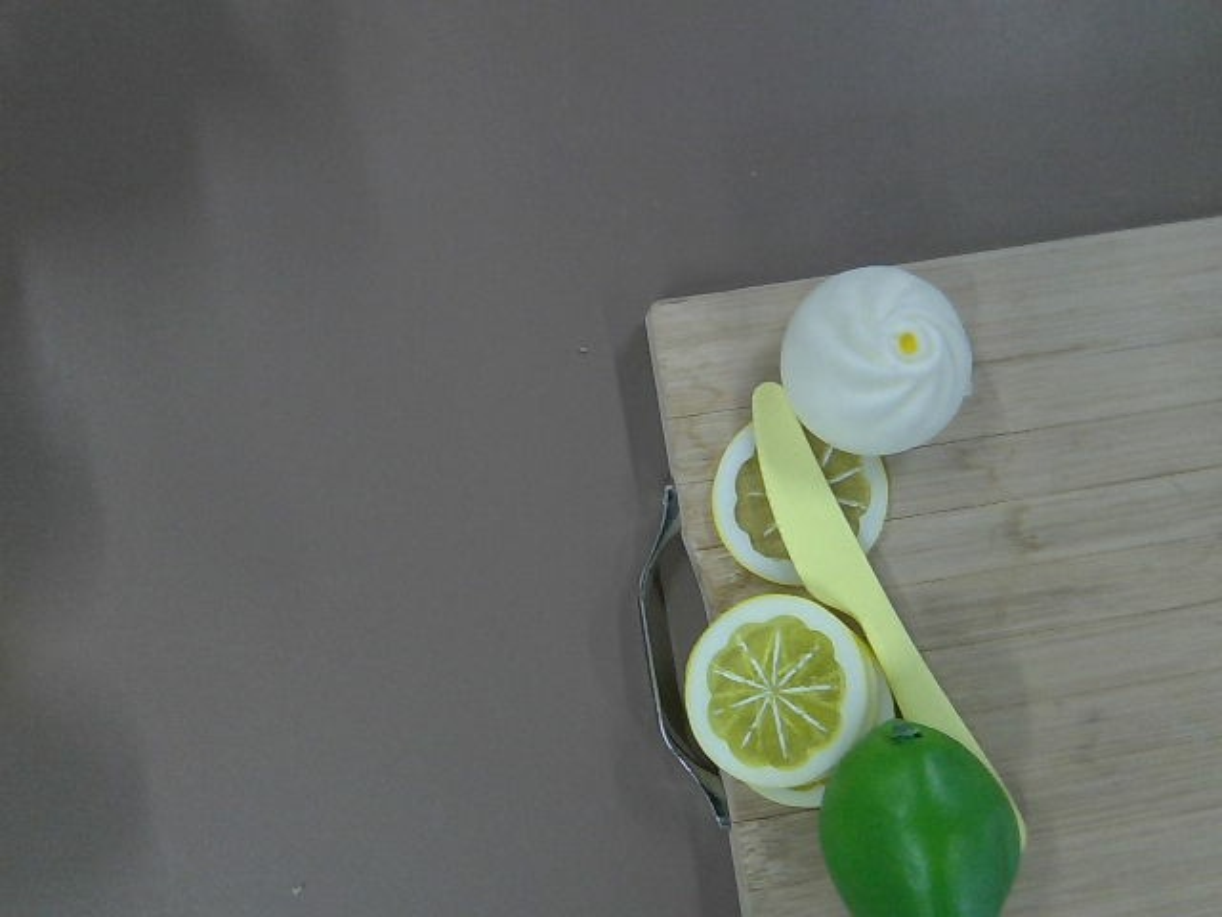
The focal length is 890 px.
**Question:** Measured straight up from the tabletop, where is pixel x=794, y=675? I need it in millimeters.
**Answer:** 31 millimeters

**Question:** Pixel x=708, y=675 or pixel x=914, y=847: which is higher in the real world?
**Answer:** pixel x=914, y=847

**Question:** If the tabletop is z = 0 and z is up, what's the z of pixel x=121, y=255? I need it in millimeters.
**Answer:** 0 millimeters

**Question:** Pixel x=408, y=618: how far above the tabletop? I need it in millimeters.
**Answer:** 0 millimeters

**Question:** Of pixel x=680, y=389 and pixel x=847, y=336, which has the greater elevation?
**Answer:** pixel x=847, y=336

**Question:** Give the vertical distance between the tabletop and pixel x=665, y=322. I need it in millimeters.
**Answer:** 16 millimeters

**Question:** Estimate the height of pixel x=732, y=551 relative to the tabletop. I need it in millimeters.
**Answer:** 19 millimeters

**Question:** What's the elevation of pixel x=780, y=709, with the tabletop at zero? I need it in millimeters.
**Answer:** 31 millimeters

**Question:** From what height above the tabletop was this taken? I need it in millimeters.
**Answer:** 311 millimeters

